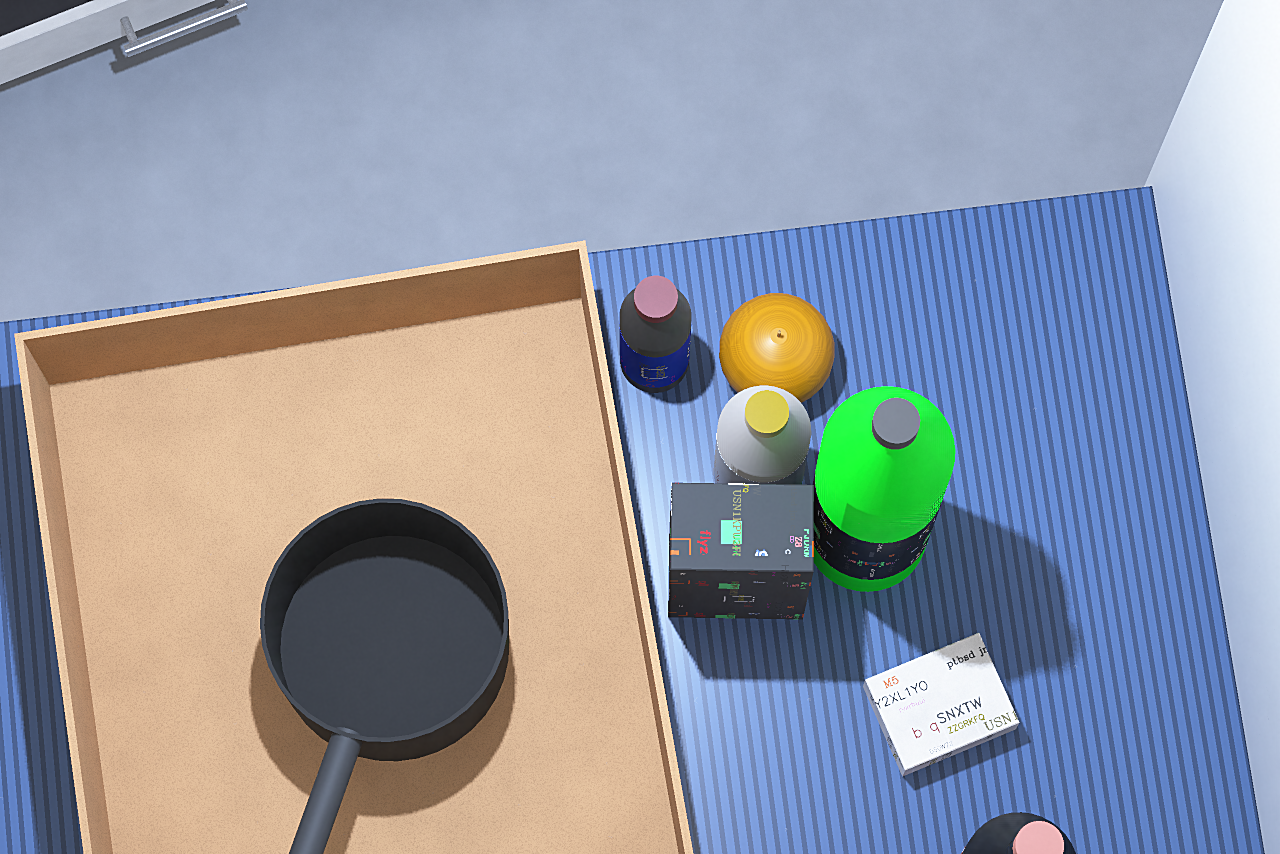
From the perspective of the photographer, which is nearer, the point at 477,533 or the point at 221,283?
the point at 477,533

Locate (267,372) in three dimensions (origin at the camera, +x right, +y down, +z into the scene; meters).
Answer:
(-0.269, -0.039, 2.618)

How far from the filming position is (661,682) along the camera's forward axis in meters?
2.442

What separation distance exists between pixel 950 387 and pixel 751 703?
27.4 centimetres

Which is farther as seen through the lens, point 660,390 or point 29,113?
point 29,113

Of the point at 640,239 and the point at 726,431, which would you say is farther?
the point at 640,239

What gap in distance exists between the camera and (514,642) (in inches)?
101.10

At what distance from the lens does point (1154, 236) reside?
2649 millimetres

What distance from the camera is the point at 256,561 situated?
8.473 ft

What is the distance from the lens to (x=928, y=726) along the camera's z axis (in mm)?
2528

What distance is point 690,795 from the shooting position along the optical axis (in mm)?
2543

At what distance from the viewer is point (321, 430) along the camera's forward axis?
2.607 metres

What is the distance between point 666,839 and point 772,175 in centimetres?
101.0

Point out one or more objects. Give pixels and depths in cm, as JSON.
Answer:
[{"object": "pot", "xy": [383, 640], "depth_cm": 256.4}]

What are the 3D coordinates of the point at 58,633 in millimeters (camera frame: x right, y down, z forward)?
(-393, 140, 2450)

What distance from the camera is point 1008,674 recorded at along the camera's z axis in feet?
8.418

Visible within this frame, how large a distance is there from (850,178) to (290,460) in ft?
3.089

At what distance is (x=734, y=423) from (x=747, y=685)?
0.208 m
